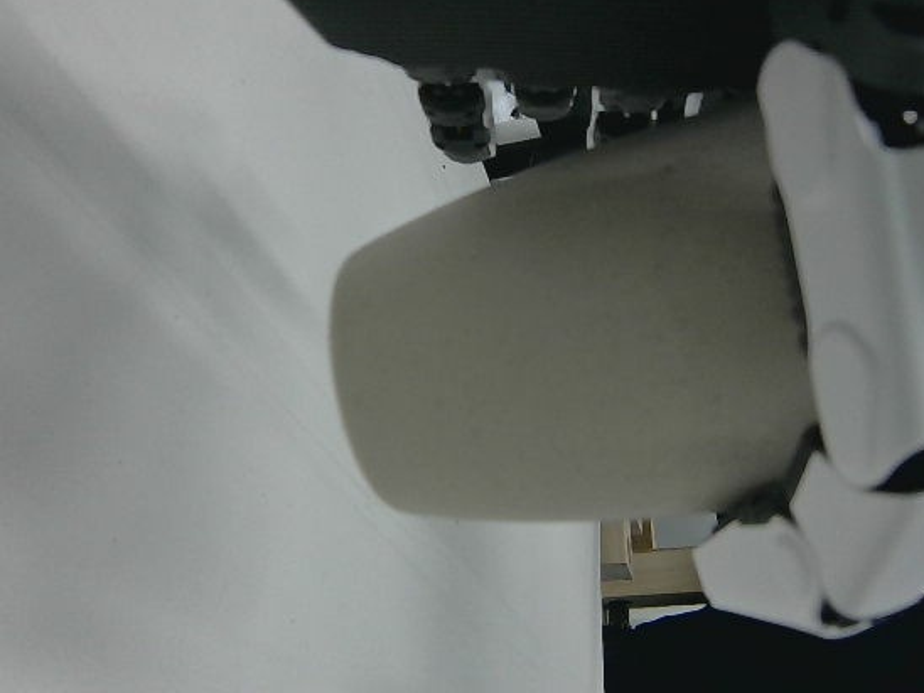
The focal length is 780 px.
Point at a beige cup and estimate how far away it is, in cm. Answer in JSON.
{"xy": [574, 375], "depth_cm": 10.9}
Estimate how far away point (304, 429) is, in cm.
35.1
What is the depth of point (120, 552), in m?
0.235
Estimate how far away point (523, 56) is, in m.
0.089
